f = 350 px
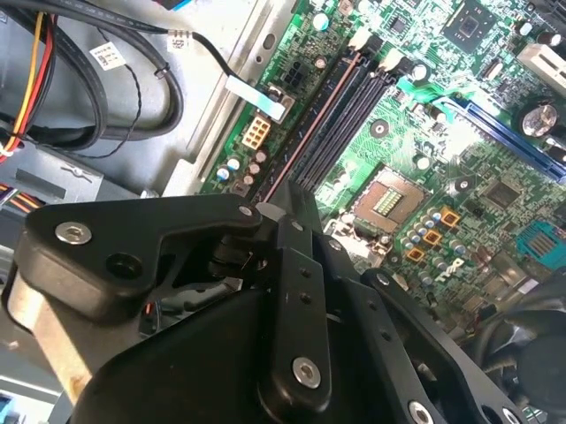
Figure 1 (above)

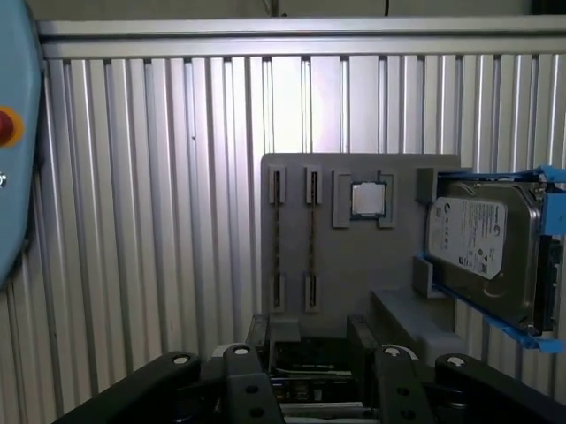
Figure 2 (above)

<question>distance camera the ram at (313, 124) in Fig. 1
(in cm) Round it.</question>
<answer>About 19 centimetres.</answer>
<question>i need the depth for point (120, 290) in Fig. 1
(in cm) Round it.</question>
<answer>6 centimetres.</answer>
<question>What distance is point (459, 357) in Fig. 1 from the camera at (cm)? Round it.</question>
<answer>The camera is 9 centimetres from point (459, 357) in Fig. 1.</answer>
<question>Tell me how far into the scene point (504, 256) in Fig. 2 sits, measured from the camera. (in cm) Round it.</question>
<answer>Estimated at 24 centimetres.</answer>
